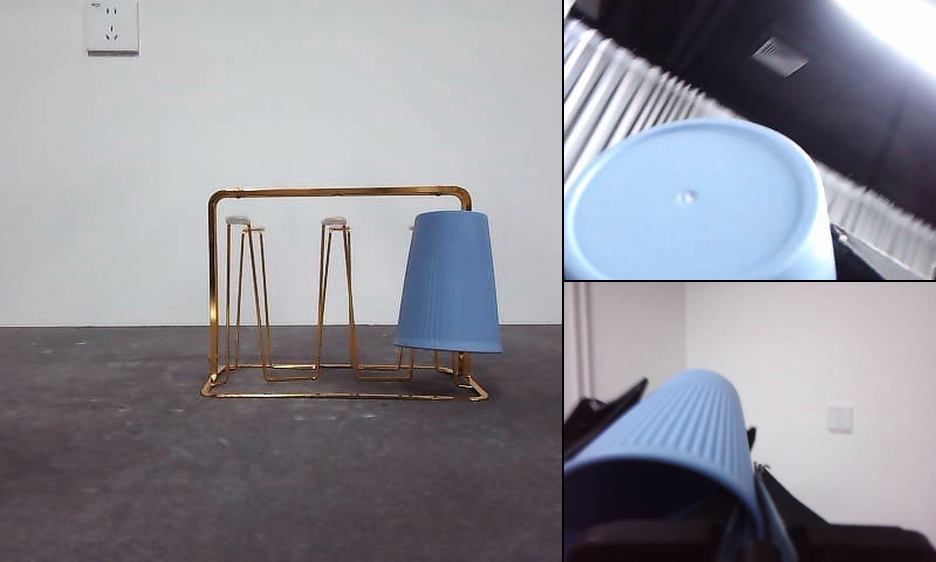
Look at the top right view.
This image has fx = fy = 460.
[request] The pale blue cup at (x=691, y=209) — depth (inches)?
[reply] ~3.7 inches
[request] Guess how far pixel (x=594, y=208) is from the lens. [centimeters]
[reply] ~9.4 centimeters
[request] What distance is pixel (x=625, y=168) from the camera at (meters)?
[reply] ~0.102 meters
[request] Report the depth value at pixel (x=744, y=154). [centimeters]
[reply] ~10.3 centimeters
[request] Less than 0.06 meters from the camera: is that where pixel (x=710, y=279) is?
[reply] No
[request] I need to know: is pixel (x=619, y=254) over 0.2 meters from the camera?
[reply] No
